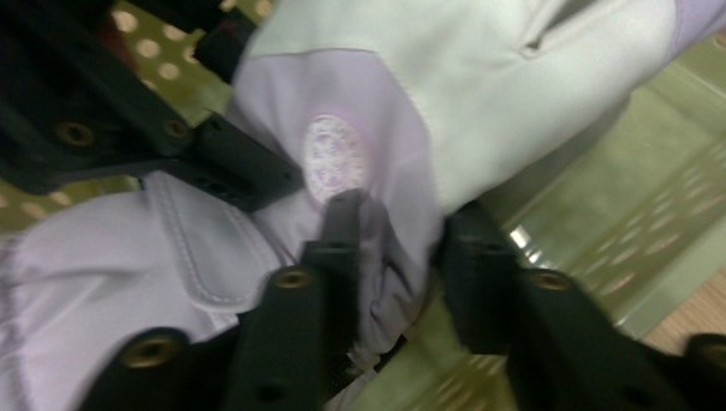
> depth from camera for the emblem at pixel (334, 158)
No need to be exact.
4 in.
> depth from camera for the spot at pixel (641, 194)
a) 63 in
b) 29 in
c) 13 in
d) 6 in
d
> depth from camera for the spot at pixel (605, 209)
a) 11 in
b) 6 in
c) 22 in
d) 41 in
b
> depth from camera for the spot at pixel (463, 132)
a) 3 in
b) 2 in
a
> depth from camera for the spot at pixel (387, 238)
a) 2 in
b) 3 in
b
